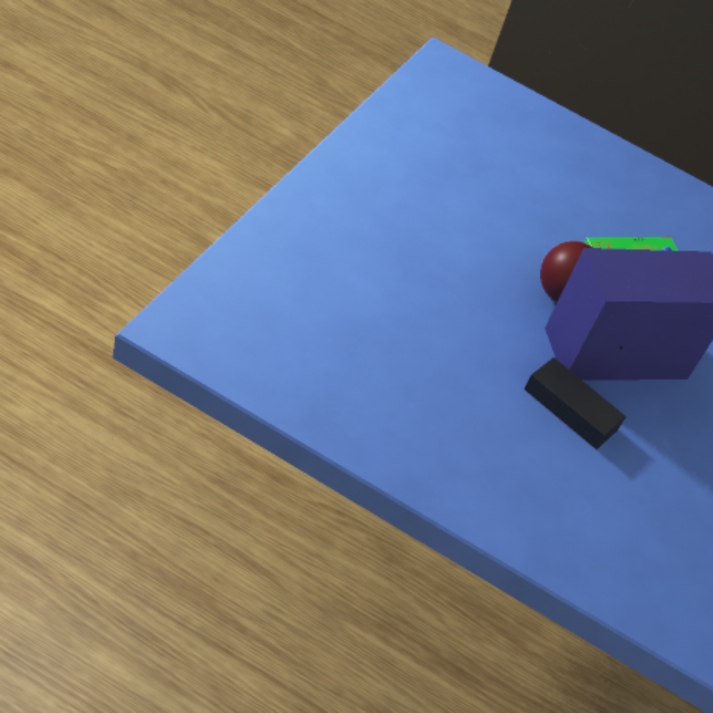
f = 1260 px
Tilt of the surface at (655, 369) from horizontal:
90°
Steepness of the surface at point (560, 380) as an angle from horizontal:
0°
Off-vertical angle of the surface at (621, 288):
90°
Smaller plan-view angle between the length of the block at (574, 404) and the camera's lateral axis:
43°
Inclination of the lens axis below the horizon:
47°
